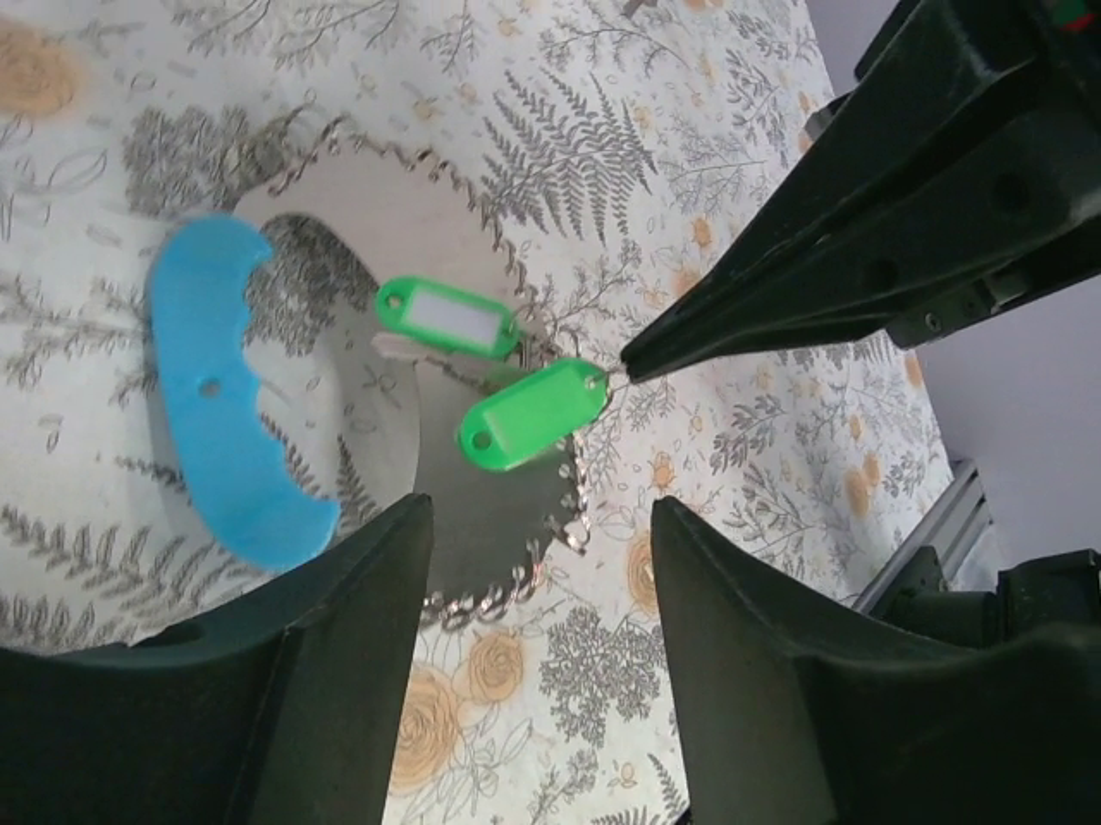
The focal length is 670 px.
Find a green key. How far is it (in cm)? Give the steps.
Pixel: (559, 399)
Opposite edges: (463, 453), (606, 376)
Apparent size = sqrt((606 - 463)^2 + (453 - 376)^2) = 162 px
Physical size: about 5.1 cm
Distance from the camera = focal length * physical size / apparent size = 670 * 5.1 / 162 = 21.1 cm
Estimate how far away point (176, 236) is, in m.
0.208
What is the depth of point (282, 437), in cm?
22.4
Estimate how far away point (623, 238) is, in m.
0.378
